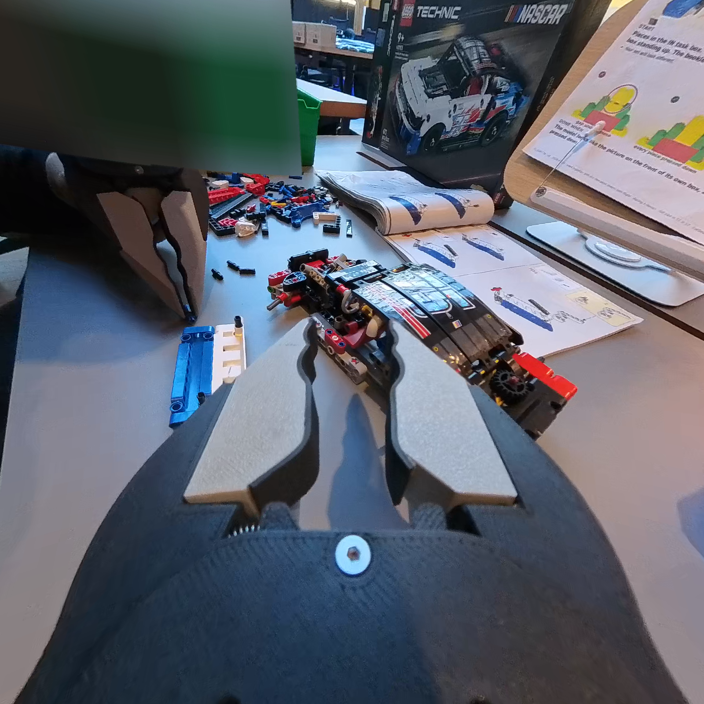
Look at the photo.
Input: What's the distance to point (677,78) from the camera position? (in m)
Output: Around 0.318 meters.
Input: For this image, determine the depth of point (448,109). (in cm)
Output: It's roughly 55.0 centimeters from the lens.
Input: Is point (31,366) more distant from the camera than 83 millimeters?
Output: yes
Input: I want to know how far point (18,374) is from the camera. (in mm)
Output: About 199 millimeters.
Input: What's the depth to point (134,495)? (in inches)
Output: Roughly 2.4 inches from the viewpoint.
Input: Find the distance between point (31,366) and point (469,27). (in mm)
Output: Somewhere around 729 millimeters.
